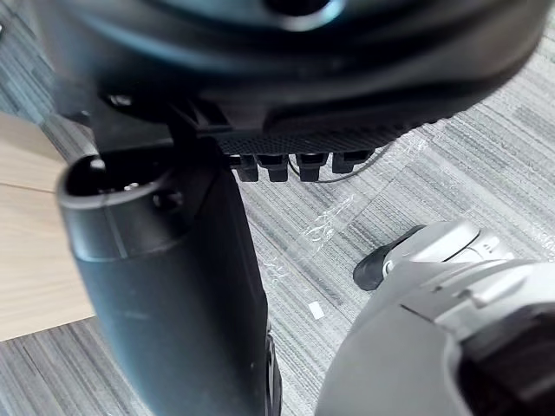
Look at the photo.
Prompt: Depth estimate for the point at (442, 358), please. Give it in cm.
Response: Roughly 9.7 centimeters.

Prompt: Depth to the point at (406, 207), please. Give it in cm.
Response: Roughly 53.7 centimeters.

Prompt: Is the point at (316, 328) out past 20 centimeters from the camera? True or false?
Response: True.

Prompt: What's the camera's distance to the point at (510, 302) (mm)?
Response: Roughly 108 millimeters.

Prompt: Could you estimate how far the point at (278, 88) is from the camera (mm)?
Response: Roughly 48 millimeters.

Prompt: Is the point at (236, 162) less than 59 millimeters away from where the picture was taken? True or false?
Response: False.

